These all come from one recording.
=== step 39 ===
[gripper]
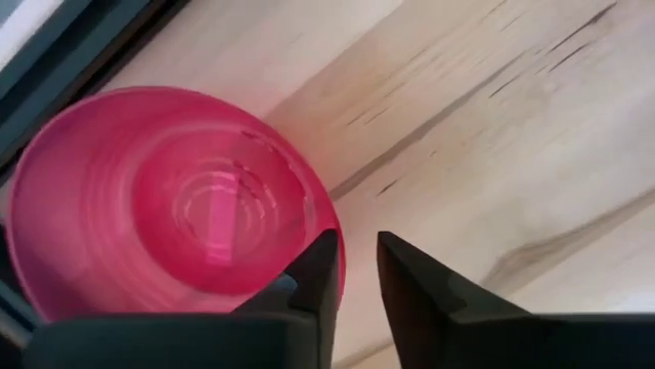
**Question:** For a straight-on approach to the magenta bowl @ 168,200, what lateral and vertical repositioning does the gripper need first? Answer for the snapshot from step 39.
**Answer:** left: 82 mm, then up: 0 mm

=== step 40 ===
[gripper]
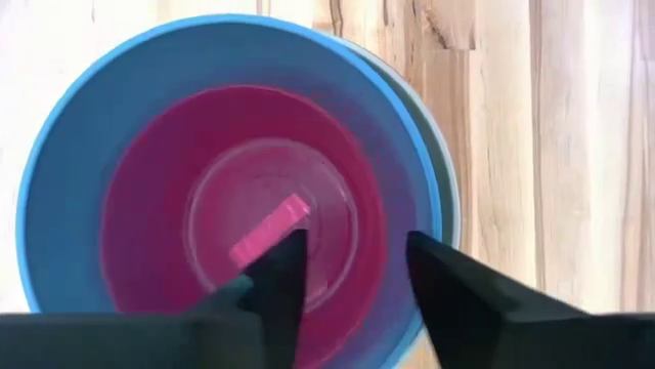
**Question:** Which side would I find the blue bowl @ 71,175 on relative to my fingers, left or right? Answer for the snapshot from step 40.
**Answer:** left

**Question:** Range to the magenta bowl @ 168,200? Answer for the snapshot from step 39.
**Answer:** roughly 147 mm

